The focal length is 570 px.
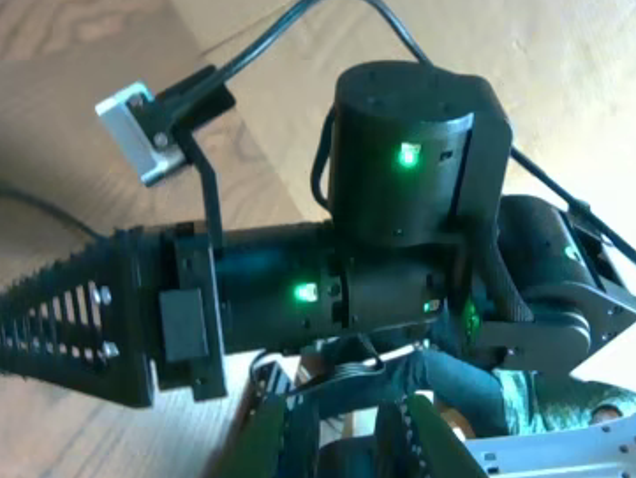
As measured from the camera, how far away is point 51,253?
1.456 feet

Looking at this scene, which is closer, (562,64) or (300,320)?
(300,320)

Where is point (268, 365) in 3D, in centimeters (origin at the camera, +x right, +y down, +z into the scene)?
(-5.0, 13.1, 60.3)

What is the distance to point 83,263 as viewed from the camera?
21.5 cm

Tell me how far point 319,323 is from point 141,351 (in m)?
0.072

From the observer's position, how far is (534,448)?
1.313 feet

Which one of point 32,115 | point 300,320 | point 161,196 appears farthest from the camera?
point 161,196

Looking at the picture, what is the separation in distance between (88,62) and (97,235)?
0.645ft

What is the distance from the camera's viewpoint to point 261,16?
0.761 meters

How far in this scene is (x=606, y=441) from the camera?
39.0cm

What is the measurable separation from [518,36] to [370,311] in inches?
24.22

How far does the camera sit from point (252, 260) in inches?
9.38

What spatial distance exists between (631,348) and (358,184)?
16.5cm

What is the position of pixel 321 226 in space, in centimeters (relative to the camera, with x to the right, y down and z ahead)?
(0.2, -0.6, 25.1)

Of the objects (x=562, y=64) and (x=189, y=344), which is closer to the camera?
(x=189, y=344)

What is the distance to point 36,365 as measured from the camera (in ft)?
0.725

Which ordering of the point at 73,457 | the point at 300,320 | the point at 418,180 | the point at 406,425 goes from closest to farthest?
the point at 406,425 < the point at 418,180 < the point at 300,320 < the point at 73,457

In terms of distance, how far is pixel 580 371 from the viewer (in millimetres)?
274

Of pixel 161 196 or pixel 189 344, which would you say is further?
pixel 161 196

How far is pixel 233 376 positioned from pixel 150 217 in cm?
17.7

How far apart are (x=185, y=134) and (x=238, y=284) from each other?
6.5cm

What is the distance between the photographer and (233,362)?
1.932 feet

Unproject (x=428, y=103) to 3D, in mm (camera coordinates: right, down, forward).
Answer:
(40, -49, 204)
